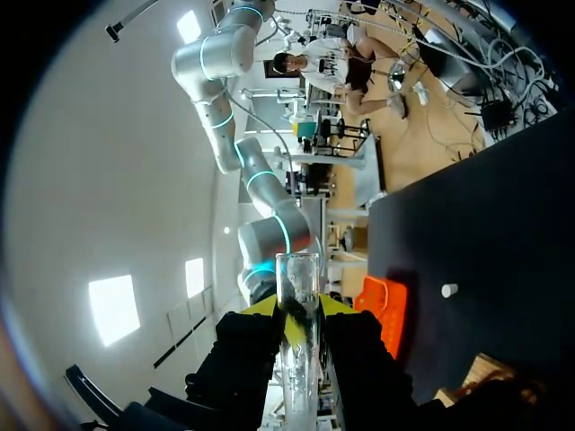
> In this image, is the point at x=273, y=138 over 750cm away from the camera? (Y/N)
N.
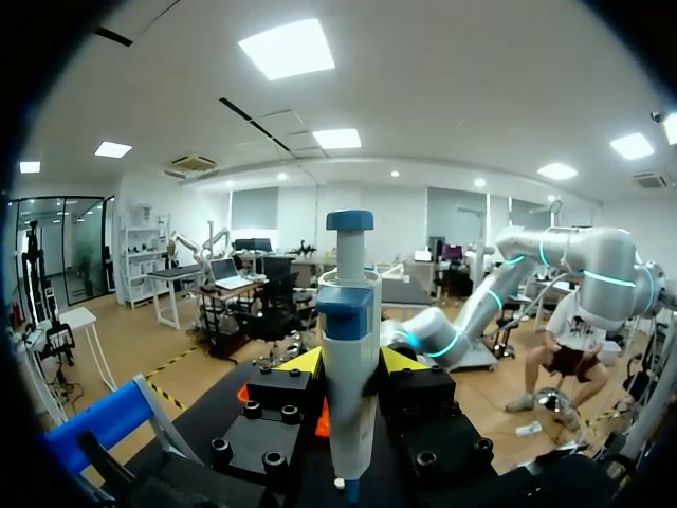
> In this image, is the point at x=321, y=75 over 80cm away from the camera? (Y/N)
Y.
